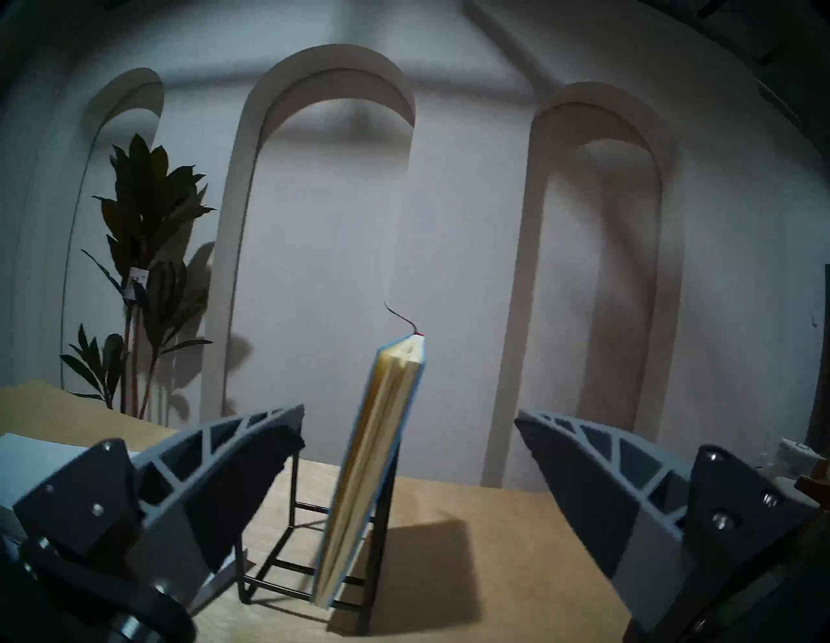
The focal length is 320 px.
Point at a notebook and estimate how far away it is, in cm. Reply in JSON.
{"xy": [396, 371], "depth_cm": 18.8}
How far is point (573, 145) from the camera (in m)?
1.447
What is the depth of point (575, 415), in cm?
147.7
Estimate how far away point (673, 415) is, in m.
1.267
